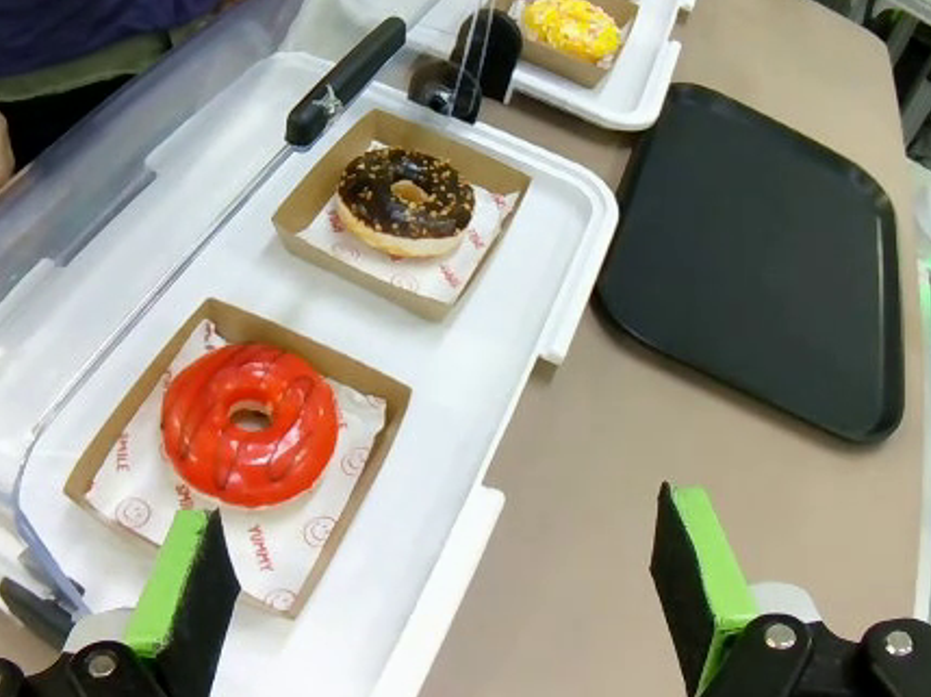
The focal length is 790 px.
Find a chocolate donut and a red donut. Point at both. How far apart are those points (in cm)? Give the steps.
Chocolate donut: at (404, 200), depth ≈ 52.5 cm
Red donut: at (224, 461), depth ≈ 37.8 cm
Gap in the image plane ≈ 17.0 cm
Depth gap = 52.5 − 37.8 = 14.7 cm
Straight-line distance = √(gap in the image plane² + depth gap²) = √(17.0² + 14.7²) = 22.5 cm
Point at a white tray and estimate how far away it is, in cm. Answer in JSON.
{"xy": [317, 689], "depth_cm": 33.8}
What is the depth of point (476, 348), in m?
0.483
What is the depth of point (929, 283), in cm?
81.8
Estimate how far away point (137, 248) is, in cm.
49.3
